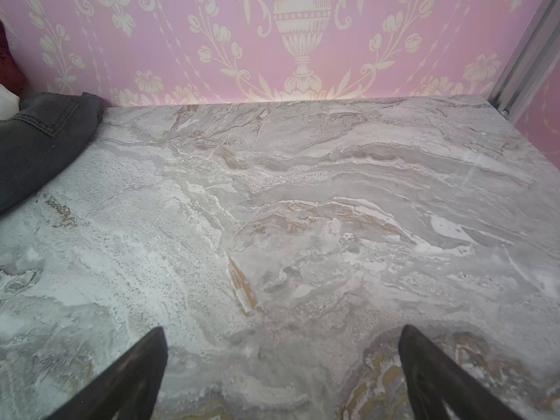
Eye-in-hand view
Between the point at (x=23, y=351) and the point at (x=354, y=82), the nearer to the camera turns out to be the point at (x=23, y=351).
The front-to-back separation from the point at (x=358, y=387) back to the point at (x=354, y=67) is 22.6 cm.
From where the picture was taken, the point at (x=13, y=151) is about 25.3 cm away.
